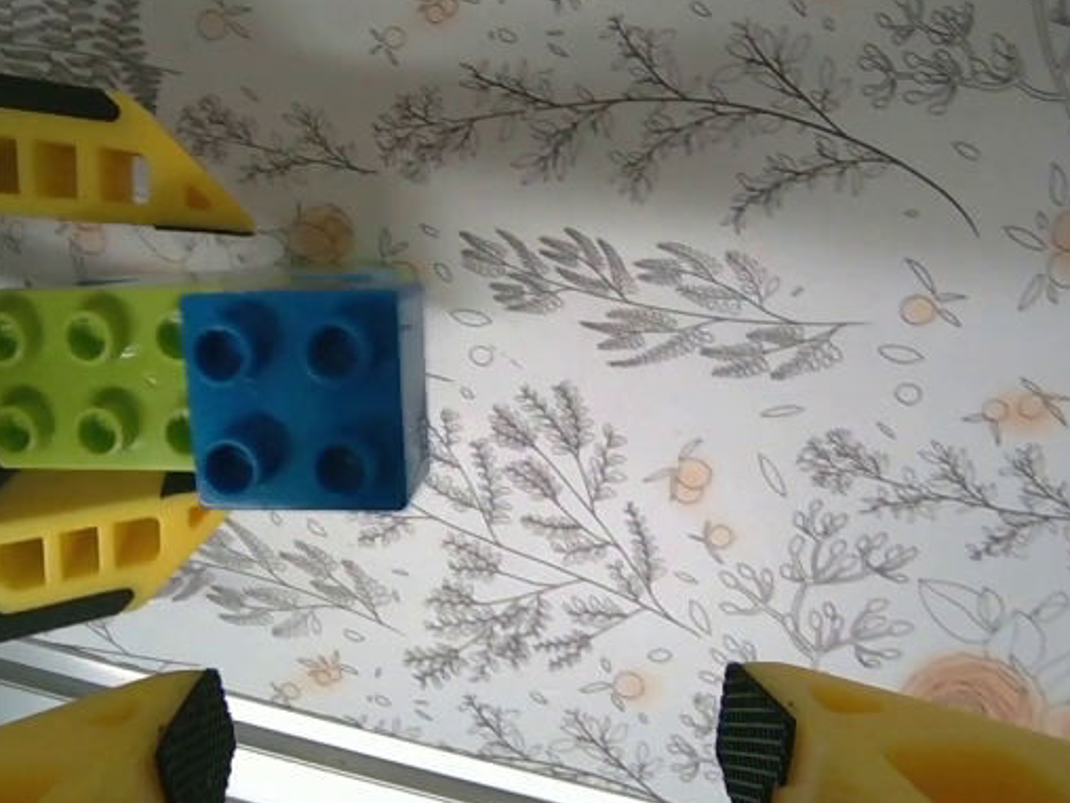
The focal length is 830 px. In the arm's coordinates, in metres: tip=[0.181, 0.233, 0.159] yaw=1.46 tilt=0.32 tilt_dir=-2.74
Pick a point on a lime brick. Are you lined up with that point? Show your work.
Lime brick: pixel (81, 382)
Where the gripper would land: (551, 430)
Gap right in the image: about -0.077 m
Gap up in the image: about 0.030 m
Image right, in the arm's axes = (cos(yaw), sin(yaw)) = (cos(1.46), sin(1.46)) = (0.111, 0.994)
Image up, in the arm's axes = (-sin(yaw), cos(yaw)) = (-0.994, 0.111)
Move = gap right * image right + gap up * image up = -0.077 * (0.111, 0.994) + 0.030 * (-0.994, 0.111) = (-0.038, -0.073) m
New position = tip + move = (0.181, 0.233) + (-0.038, -0.073) = (0.143, 0.160) m
Length of the move = sqrt((-0.038)^2 + (-0.073)^2) = 0.082 m
Lined up (within 0.02 m)? 0.082 >= 0.02, so no
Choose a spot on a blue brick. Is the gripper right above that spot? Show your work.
Blue brick: pixel (302, 393)
Where the gripper would land: (551, 430)
Gap right in the image: about -0.033 m
Gap up in the image: about 0.029 m
Image right, in the arm's axes = (cos(yaw), sin(yaw)) = (cos(1.46), sin(1.46)) = (0.111, 0.994)
Image up, in the arm's axes = (-sin(yaw), cos(yaw)) = (-0.994, 0.111)
Move = gap right * image right + gap up * image up = -0.033 * (0.111, 0.994) + 0.029 * (-0.994, 0.111) = (-0.032, -0.030) m
New position = tip + move = (0.181, 0.233) + (-0.032, -0.030) = (0.149, 0.203) m
Length of the move = sqrt((-0.032)^2 + (-0.030)^2) = 0.044 m
Lined up (within 0.02 m)? 0.044 >= 0.02, so no
